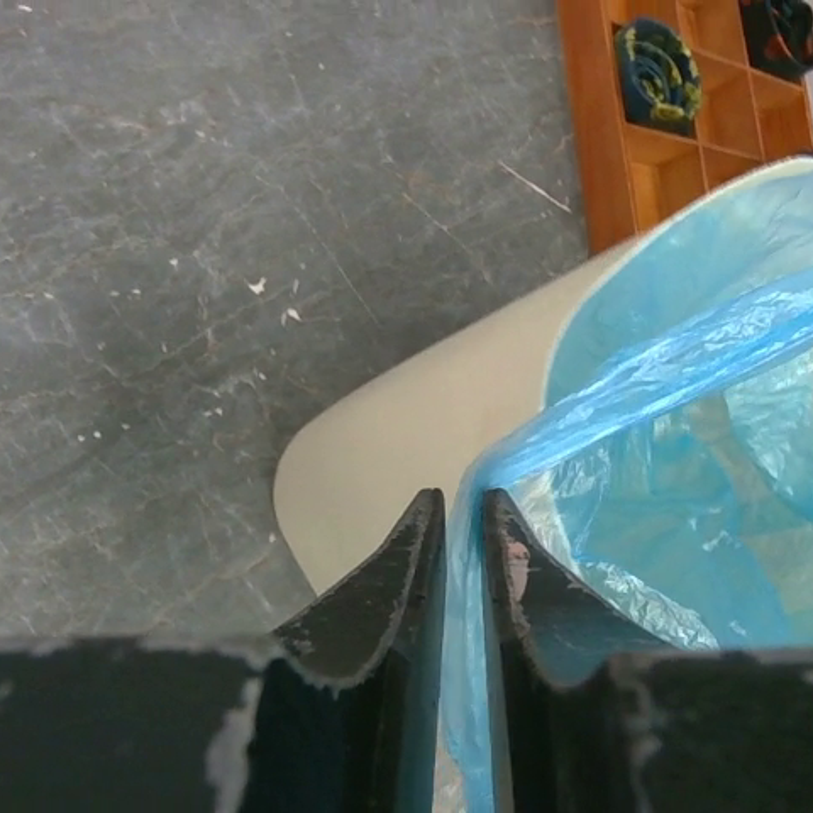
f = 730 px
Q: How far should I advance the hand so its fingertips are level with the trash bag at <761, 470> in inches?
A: 3.9in
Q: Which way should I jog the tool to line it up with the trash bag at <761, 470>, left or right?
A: right
